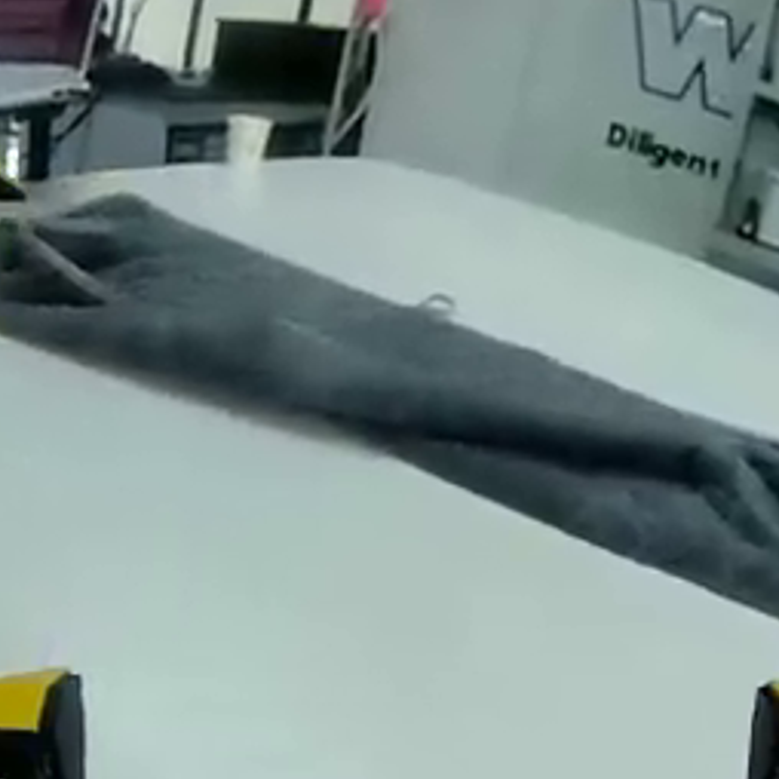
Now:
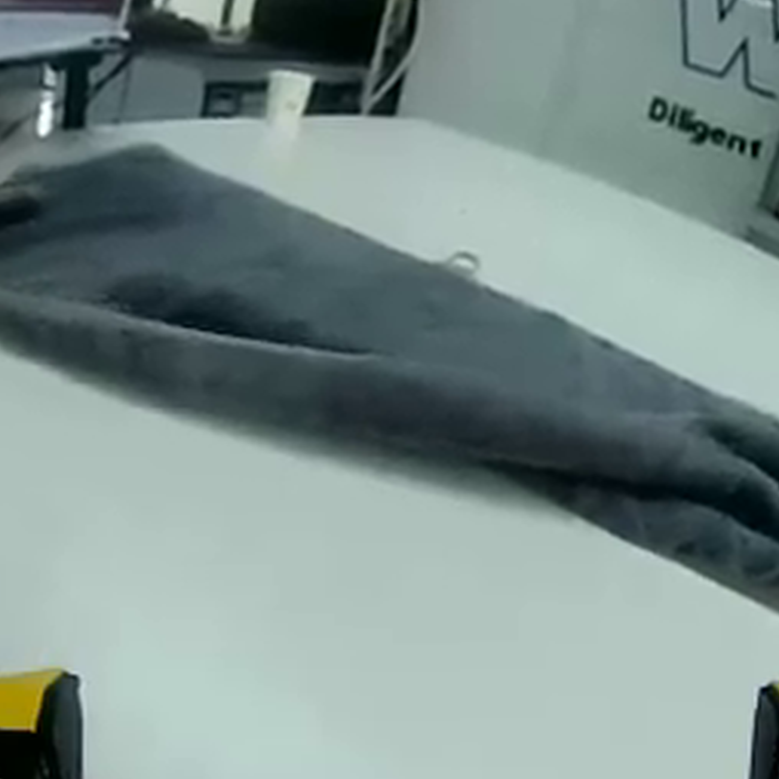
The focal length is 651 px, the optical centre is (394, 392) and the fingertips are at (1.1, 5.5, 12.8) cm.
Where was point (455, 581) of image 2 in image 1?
[450, 602]
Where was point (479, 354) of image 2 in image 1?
[474, 379]
